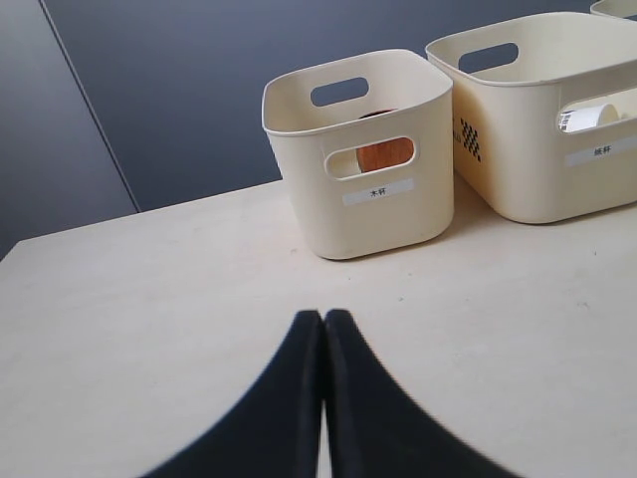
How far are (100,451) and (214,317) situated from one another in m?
0.15

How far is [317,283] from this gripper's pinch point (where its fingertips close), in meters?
0.37

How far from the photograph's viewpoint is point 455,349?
377mm

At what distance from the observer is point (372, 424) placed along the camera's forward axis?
70 millimetres

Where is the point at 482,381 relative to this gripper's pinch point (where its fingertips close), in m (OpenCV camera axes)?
(0.114, 0.084, 0.227)

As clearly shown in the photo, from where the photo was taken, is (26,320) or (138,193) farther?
(138,193)

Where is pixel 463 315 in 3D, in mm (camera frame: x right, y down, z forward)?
(121, 81, 407)

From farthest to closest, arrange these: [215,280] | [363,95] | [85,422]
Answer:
[363,95], [215,280], [85,422]

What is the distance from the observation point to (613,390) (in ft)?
1.04

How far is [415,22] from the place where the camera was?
975 mm

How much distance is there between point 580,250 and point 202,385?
1.154ft

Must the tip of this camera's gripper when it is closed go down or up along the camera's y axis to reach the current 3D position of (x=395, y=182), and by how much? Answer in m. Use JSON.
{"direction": "up", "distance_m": 0.064}

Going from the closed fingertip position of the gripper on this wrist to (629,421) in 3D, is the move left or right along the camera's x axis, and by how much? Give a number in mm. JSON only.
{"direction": "right", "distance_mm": 187}

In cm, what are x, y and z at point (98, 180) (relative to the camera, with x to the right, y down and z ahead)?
(-47.2, -7.8, 106.6)

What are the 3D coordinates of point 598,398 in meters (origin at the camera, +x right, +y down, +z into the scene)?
(0.179, 0.116, 0.315)

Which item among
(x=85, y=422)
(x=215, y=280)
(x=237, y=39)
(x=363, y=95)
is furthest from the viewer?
(x=237, y=39)

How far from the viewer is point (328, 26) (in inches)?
38.44

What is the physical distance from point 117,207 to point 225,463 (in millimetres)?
1122

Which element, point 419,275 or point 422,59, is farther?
point 422,59

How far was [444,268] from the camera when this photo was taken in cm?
46.8

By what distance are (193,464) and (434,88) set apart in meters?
0.51

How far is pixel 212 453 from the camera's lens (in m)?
0.06

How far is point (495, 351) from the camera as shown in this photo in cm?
36.8

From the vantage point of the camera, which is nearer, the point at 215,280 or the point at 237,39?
the point at 215,280

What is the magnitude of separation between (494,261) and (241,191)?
39.0cm

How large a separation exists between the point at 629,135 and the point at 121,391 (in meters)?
0.50

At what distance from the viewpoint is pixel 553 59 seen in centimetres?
63.8
